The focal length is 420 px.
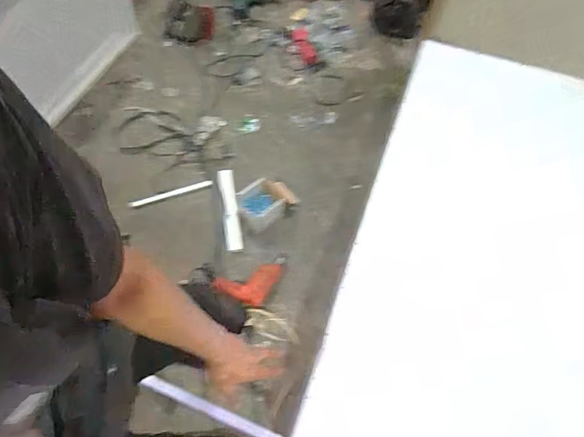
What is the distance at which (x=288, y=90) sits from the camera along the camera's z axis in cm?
194.3

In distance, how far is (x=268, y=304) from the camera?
144.1cm

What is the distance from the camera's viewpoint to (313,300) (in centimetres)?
143.7

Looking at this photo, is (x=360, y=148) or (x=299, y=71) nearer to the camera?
(x=360, y=148)

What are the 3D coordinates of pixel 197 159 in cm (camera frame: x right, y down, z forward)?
(-38.3, -23.8, 167.0)

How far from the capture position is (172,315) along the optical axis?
18.47 inches

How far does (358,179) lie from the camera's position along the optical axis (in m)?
1.696

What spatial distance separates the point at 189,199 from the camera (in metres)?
1.582

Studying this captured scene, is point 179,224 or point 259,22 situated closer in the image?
point 179,224

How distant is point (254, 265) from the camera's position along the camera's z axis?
4.891 ft

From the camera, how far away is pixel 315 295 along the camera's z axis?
144.3 cm

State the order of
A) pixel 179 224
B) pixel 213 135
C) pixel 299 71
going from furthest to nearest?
pixel 299 71
pixel 213 135
pixel 179 224

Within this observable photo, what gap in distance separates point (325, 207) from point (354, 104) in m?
0.558

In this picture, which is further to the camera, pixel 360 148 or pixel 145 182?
pixel 360 148

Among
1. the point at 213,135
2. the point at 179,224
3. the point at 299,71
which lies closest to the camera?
the point at 179,224

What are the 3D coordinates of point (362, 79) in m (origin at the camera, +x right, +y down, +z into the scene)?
(0.326, -0.650, 1.958)

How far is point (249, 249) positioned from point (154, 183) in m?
0.472

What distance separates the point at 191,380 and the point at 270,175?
2.771ft

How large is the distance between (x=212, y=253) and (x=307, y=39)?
1195 mm

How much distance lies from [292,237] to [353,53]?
104.7 cm

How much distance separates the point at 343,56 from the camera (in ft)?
6.632

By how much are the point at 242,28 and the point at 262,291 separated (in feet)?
4.446

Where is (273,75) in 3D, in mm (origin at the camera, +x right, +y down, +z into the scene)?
(-92, -688, 1992)
